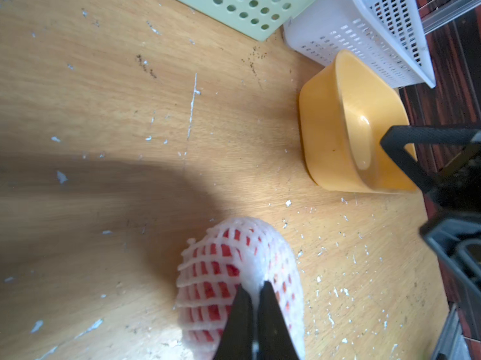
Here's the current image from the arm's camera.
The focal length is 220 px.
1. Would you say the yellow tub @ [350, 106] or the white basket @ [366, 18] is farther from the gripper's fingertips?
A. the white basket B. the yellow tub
B
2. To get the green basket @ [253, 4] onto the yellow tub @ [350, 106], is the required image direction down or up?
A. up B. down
B
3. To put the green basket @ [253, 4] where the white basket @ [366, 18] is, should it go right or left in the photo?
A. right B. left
A
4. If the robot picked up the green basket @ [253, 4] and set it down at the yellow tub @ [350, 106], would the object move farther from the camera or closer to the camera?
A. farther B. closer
A
